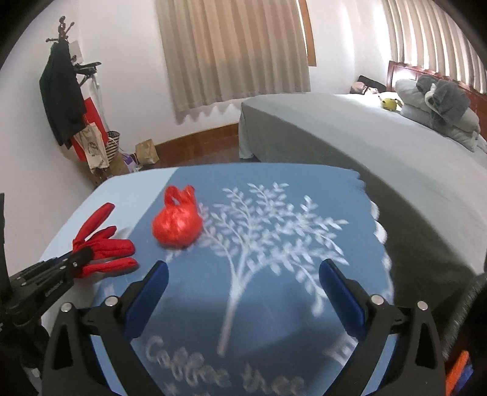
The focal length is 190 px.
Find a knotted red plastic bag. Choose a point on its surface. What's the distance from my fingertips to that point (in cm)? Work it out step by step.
Where the fingertips would meet: pixel (245, 259), depth ≈ 12.9 cm
Knotted red plastic bag: pixel (176, 224), depth ≈ 18.3 cm
Ahead = object depth - fingertip depth = 18.3 - 12.9 = 5.4 cm
Right of the fingertips ≈ -7.0 cm
Down from the fingertips ≈ -2.0 cm
Total distance = √(ahead² + right² + down²) = √(5.4² + (-7.0)² + (-2.0)²) = 9.1 cm
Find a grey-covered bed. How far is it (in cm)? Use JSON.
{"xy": [365, 137], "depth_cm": 50.5}
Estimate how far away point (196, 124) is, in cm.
185.6
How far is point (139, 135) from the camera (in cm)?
171.5
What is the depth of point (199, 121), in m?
1.846
